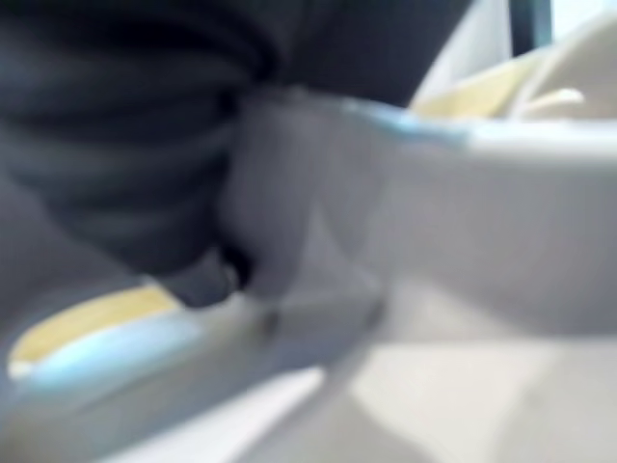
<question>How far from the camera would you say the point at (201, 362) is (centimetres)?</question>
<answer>9.9 cm</answer>
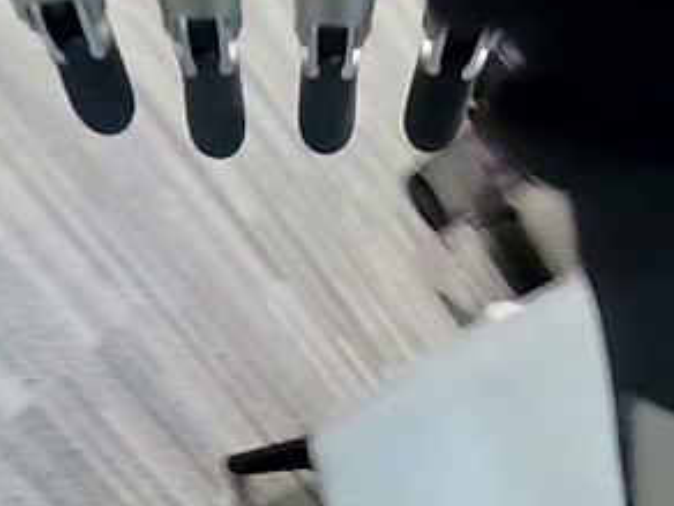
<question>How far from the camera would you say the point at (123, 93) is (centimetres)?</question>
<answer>15.4 cm</answer>
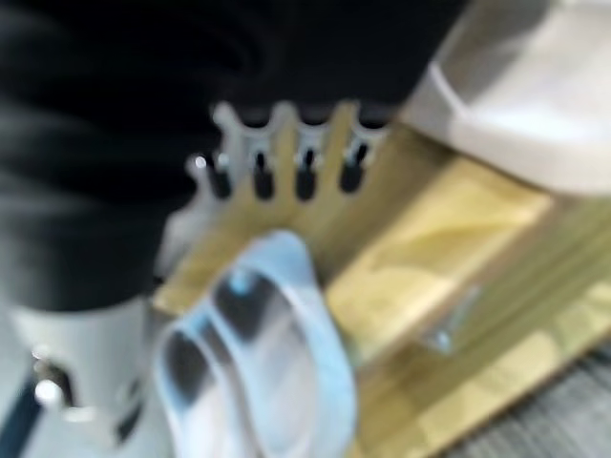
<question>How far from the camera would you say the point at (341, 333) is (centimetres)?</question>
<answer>22.8 cm</answer>
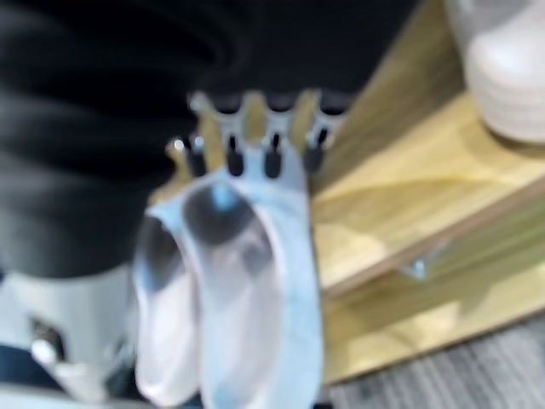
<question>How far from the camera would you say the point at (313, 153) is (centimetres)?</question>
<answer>12.9 cm</answer>
